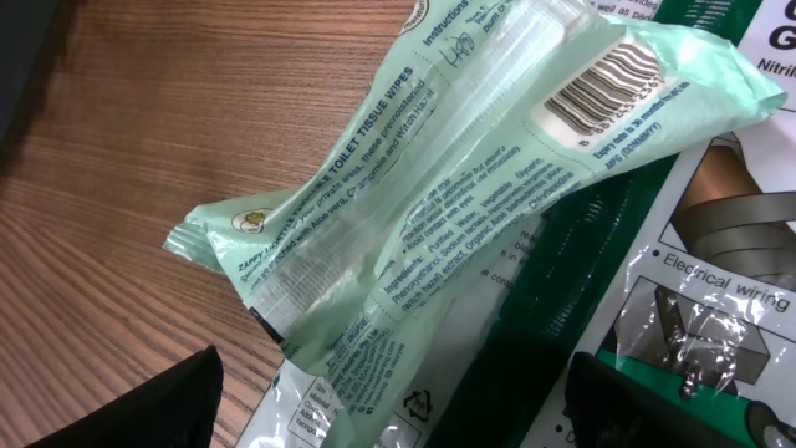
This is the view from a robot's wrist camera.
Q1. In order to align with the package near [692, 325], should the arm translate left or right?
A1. right

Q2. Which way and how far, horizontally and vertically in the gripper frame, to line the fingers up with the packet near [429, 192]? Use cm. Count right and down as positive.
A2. (0.7, -4.2)

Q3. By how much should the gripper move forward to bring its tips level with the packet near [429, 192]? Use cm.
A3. 0.6

